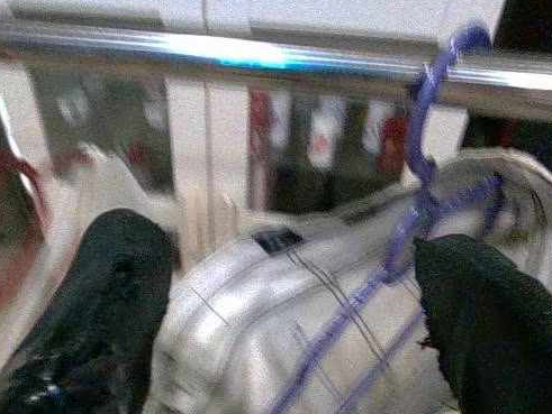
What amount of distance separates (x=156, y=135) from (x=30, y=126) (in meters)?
0.212

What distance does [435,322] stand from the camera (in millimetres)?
97

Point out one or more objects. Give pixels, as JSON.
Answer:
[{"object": "purple hanger", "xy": [430, 178]}]

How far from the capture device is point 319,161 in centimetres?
77.1

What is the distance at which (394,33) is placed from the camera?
55.5 centimetres

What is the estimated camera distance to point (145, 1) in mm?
585

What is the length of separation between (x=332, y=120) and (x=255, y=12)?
0.779ft

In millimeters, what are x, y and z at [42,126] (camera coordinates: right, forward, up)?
(-402, 764, 139)

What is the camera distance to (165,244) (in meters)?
0.095

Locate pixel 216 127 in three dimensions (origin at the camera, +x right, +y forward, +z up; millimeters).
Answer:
(-91, 691, 122)

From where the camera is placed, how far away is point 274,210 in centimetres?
82.1

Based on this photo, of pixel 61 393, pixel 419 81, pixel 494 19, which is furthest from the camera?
pixel 494 19

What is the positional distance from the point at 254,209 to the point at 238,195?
0.055 meters

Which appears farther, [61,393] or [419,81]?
[419,81]

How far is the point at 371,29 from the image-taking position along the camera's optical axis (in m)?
0.556

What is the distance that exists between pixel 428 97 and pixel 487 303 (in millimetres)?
95

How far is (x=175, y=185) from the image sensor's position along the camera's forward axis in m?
0.756

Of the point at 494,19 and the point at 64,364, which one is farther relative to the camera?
the point at 494,19
